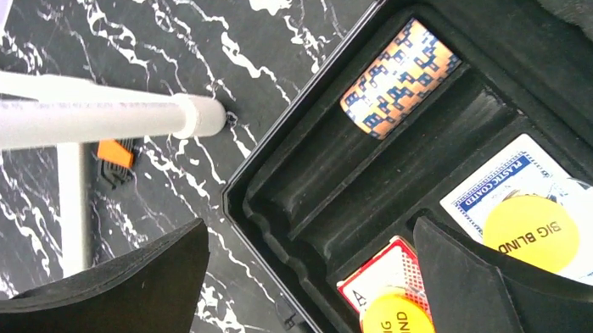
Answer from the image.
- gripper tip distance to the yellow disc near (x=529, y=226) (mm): 133
